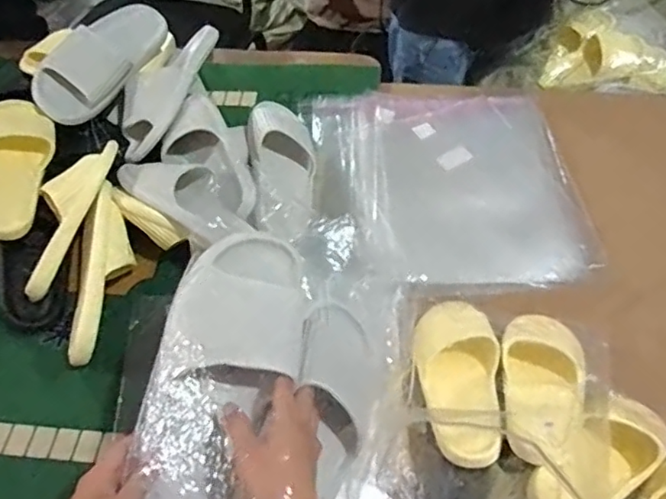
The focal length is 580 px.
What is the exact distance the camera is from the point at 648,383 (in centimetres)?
88.5

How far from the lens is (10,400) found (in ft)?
2.495

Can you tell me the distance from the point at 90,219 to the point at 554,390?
64.3cm

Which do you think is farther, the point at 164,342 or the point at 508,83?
the point at 508,83

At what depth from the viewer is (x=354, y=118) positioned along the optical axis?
3.230 ft

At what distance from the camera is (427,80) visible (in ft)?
3.628

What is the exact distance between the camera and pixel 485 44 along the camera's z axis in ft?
3.842

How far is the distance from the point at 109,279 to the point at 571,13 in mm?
1017

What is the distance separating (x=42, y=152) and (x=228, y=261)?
445 mm

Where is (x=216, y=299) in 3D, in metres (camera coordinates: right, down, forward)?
(-0.111, 0.048, 0.548)

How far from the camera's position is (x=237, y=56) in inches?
44.61

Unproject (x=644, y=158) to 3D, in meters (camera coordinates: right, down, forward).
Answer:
(0.545, -0.160, 1.009)

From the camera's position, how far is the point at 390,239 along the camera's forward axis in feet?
2.757

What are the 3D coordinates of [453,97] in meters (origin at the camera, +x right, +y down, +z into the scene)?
(0.222, -0.281, 1.065)

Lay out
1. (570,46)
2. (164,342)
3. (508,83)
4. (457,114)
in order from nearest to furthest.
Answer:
(164,342) → (457,114) → (508,83) → (570,46)

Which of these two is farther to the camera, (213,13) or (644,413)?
(213,13)

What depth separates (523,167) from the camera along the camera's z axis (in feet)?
3.028

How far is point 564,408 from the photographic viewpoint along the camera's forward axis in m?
0.650

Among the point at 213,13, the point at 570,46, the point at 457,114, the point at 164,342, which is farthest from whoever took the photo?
the point at 213,13

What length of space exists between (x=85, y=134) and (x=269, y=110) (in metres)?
0.290

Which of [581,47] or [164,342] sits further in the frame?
[581,47]

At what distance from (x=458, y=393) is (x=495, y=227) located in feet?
0.905

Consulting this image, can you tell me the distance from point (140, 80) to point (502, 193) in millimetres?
600
